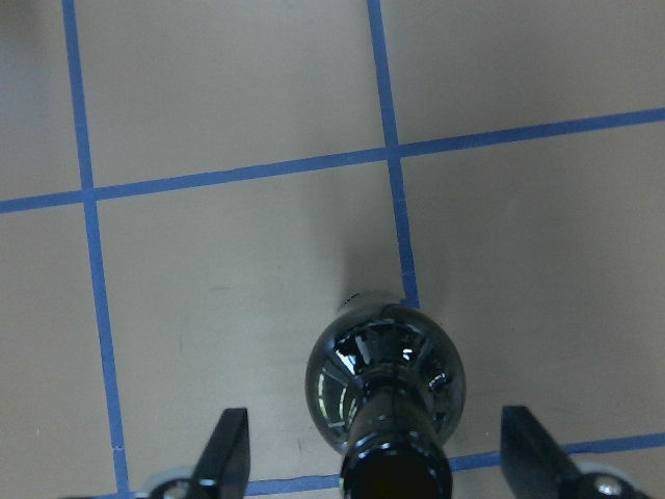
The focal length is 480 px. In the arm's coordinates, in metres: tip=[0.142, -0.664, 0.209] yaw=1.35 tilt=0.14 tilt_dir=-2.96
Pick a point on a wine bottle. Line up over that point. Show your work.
Wine bottle: pixel (384, 364)
Going straight down, the gripper lands at: (372, 423)
Gap right in the picture: about 0.005 m
Gap up in the picture: about 0.014 m
Picture right, in the arm's axes = (cos(yaw), sin(yaw)) = (cos(1.35), sin(1.35)) = (0.219, 0.976)
Picture up, in the arm's axes = (-sin(yaw), cos(yaw)) = (-0.976, 0.219)
Move = gap right * picture right + gap up * picture up = 0.005 * (0.219, 0.976) + 0.014 * (-0.976, 0.219) = (-0.013, 0.008) m
New position = tip + move = (0.142, -0.664) + (-0.013, 0.008) = (0.129, -0.656) m
Length of the move = sqrt((-0.013)^2 + 0.008^2) = 0.015 m
Lined up to begin with (within 0.02 m)? 0.015 < 0.02, so yes
